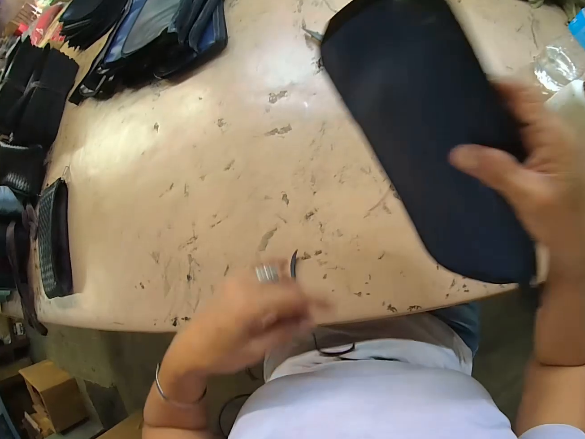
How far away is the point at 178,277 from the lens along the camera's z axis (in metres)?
0.303

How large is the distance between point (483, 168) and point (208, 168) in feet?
0.914

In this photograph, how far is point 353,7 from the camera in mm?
118

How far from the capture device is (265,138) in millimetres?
297

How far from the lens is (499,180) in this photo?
0.351ft

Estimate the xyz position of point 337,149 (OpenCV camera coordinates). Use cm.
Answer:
(4.5, -7.3, 27.9)

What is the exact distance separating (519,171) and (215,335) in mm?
203

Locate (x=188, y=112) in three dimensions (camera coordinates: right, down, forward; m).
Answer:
(-0.140, -0.139, 0.324)

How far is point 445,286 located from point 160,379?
295 mm

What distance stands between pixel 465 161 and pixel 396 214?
152 mm

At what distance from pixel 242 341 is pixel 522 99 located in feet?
0.709

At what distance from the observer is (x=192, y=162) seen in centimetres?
31.5

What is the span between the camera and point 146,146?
1.101ft

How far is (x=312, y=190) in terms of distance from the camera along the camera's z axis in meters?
0.281

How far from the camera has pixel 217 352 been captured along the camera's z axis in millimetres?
167

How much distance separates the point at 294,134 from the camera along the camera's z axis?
29.0 centimetres

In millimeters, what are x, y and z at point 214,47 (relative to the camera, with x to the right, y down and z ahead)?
(-116, -234, 313)
